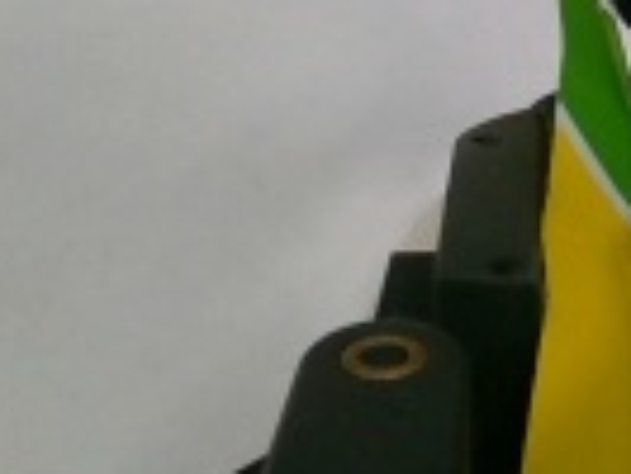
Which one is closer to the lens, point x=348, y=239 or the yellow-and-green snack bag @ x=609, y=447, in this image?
yellow-and-green snack bag @ x=609, y=447
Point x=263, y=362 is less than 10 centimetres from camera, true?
Nope
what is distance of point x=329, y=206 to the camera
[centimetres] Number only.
28.0
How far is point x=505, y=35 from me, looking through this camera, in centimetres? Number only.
30.3
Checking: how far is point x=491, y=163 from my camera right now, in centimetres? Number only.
10.4
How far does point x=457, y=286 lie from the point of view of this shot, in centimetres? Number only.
8.4
